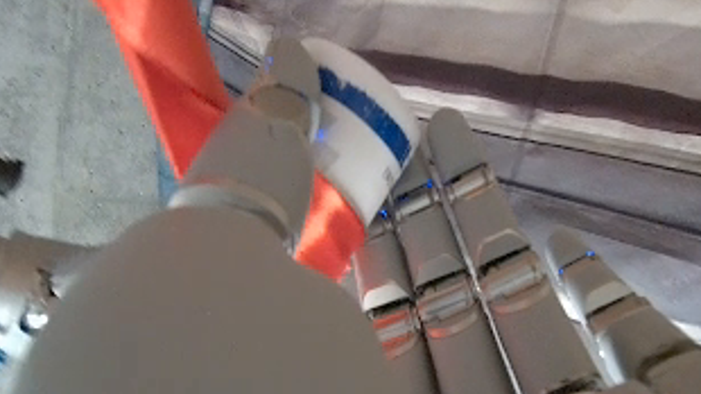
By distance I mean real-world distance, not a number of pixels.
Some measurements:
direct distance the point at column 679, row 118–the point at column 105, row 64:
838 millimetres
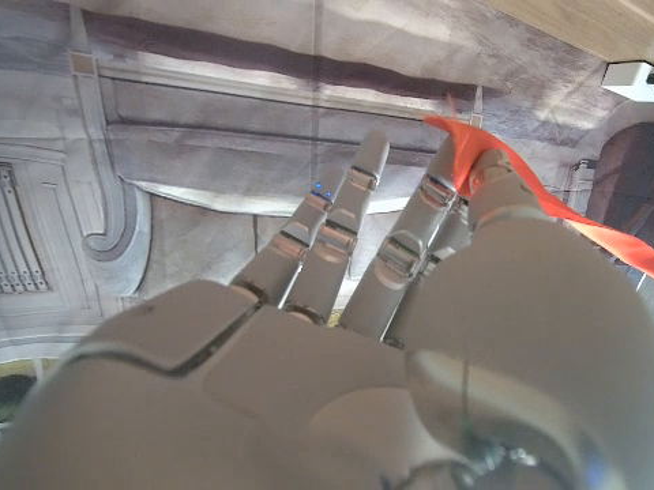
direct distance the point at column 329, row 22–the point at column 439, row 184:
468 millimetres
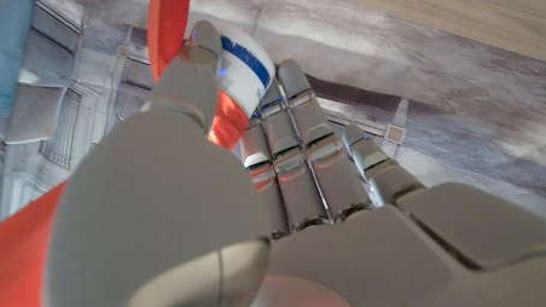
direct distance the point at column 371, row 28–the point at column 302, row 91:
423 millimetres
